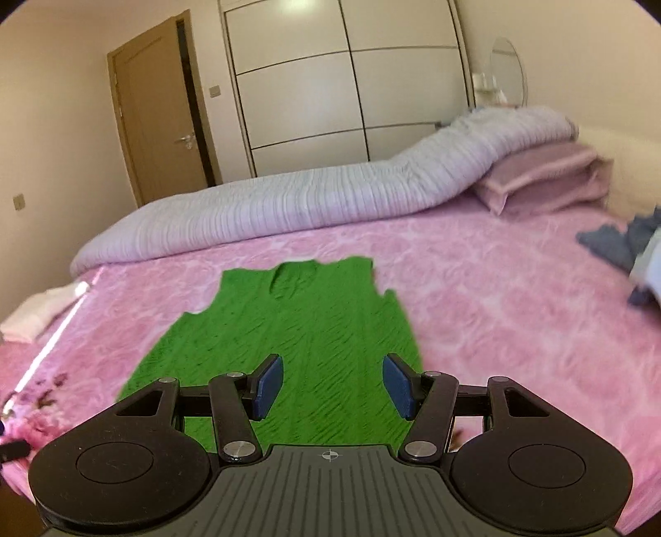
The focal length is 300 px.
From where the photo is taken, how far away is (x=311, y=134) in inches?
80.87

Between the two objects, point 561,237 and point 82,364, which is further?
point 561,237

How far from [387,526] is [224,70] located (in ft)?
8.356

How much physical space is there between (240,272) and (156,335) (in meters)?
0.227

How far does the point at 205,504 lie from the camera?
4.0 centimetres

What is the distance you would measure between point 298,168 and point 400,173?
1438mm

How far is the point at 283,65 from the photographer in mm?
1797

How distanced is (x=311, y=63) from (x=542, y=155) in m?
1.793

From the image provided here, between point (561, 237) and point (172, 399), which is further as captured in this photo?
point (561, 237)

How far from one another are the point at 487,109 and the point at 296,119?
144.0 cm

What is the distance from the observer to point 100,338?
544 mm

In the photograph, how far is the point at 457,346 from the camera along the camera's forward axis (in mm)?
376

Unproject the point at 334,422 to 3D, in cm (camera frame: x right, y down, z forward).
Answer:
(0.7, 13.5, 28.8)

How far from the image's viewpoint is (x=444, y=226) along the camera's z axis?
0.759 meters

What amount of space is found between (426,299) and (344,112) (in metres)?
1.946

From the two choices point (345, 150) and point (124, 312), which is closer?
point (124, 312)

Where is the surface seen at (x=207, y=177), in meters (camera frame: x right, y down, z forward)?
(-0.924, -0.838, 2.142)

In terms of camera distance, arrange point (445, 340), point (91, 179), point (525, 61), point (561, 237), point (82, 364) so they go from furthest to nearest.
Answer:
point (91, 179) → point (525, 61) → point (561, 237) → point (82, 364) → point (445, 340)

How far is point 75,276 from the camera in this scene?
3.372 feet

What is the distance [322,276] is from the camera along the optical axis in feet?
1.981

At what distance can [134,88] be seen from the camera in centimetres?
176.6

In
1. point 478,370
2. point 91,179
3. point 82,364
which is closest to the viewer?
point 478,370

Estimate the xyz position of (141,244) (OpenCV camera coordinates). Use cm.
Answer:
(-66.2, -15.0, 95.0)
